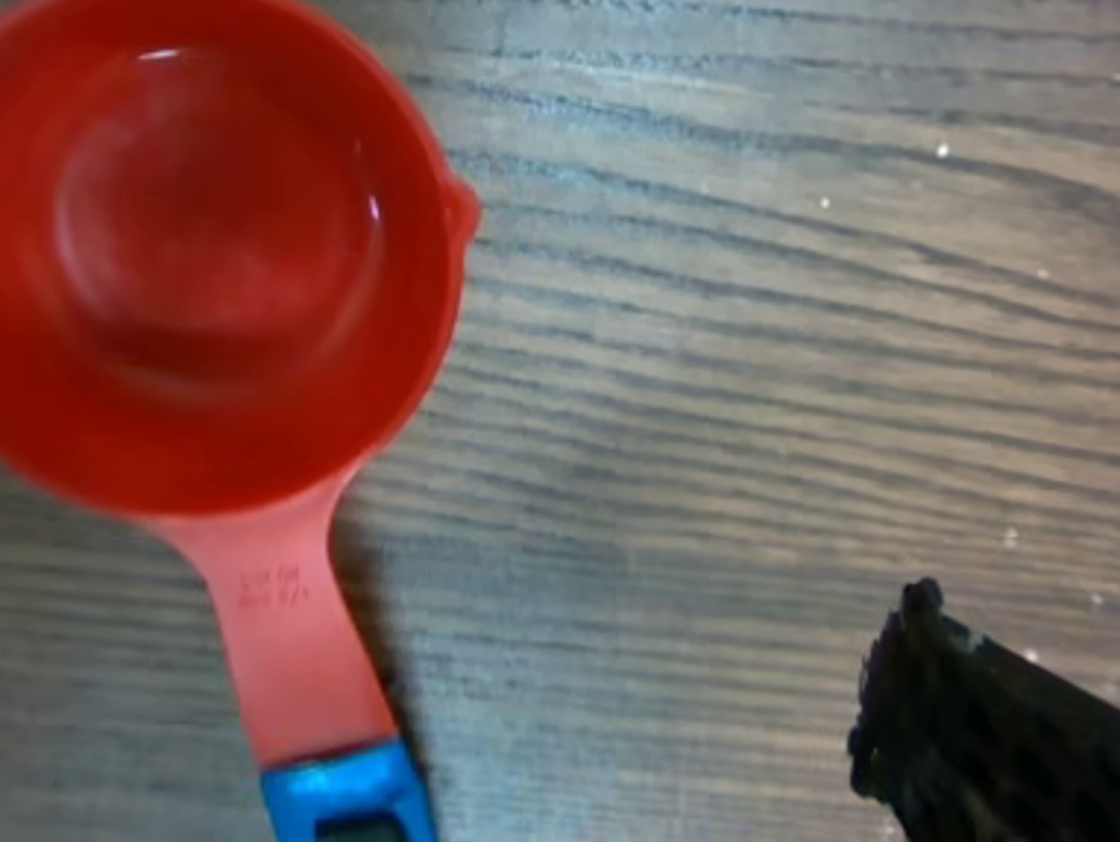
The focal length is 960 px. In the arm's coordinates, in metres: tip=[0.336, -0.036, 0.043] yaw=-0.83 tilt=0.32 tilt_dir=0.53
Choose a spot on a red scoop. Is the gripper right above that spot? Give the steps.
Red scoop: at (180, 242)
Going straight down, the gripper lands at: (403, 488)
Error right in the image: about -0.031 m
Error up in the image: about 0.038 m
Image right, in the arm's axes = (cos(yaw), sin(yaw)) = (cos(-0.83), sin(-0.83)) = (0.675, -0.738)
Image up, in the arm's axes = (-sin(yaw), cos(yaw)) = (0.738, 0.675)
Move = error right * image right + error up * image up = -0.031 * (0.675, -0.738) + 0.038 * (0.738, 0.675) = (0.007, 0.049) m
New position = tip + move = (0.336, -0.036) + (0.007, 0.049) = (0.343, 0.013) m
Length of the move = sqrt(0.007^2 + 0.049^2) = 0.049 m
Lined up (within 0.02 m)? 0.049 >= 0.02, so no
